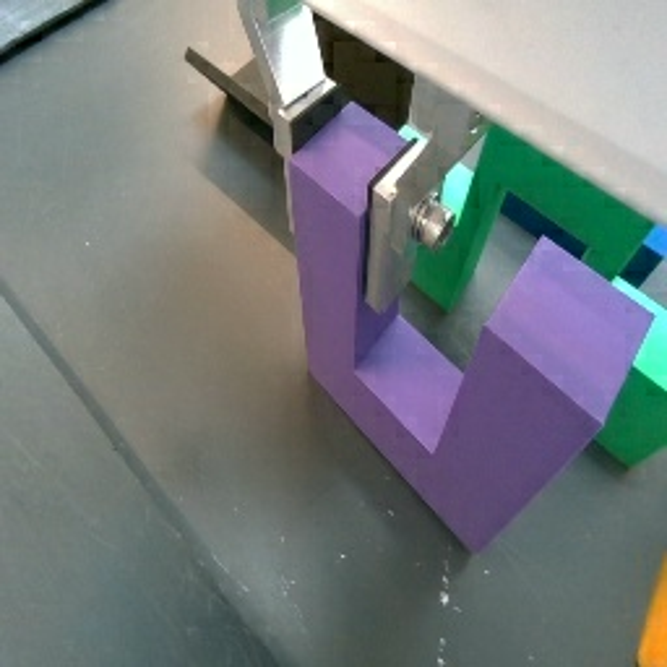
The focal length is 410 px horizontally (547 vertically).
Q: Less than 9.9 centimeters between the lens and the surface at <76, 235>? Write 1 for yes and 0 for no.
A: 0
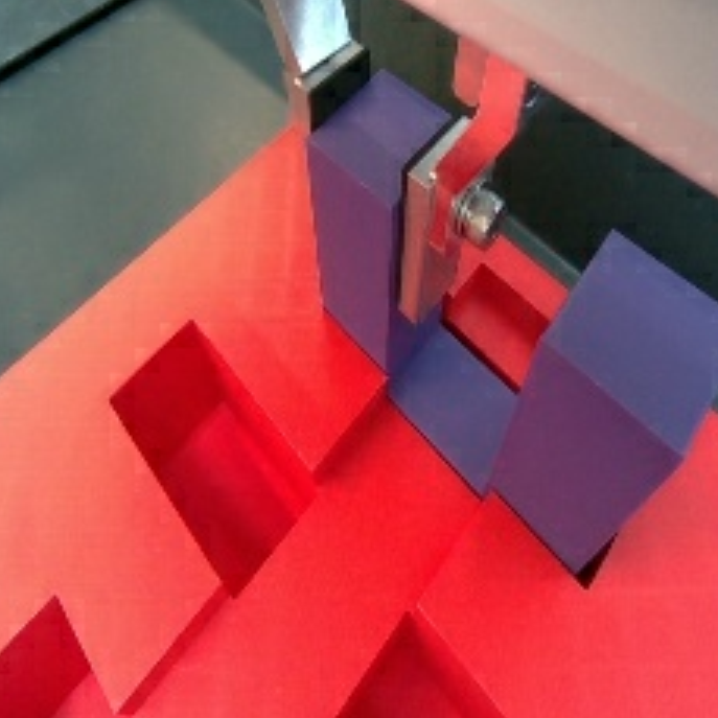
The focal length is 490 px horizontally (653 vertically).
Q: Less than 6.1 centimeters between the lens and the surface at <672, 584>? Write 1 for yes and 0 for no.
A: 0
